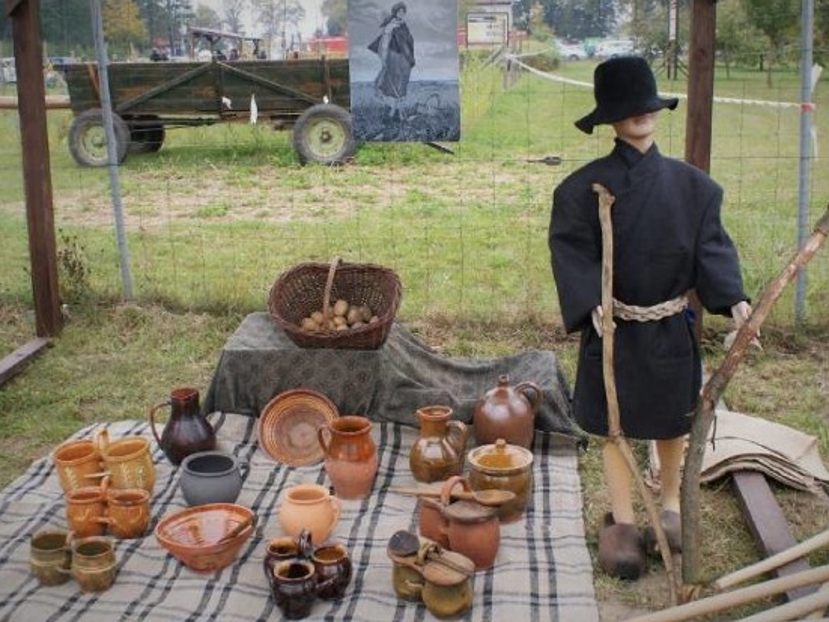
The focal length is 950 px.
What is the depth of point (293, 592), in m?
3.172
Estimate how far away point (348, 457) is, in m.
4.035
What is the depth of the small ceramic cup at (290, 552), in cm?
335.7
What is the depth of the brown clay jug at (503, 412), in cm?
412.1
